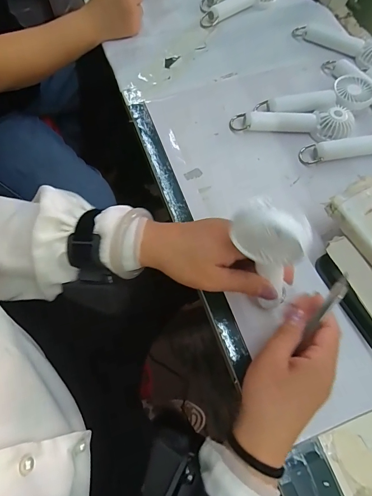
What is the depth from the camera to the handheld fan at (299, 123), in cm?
44.8
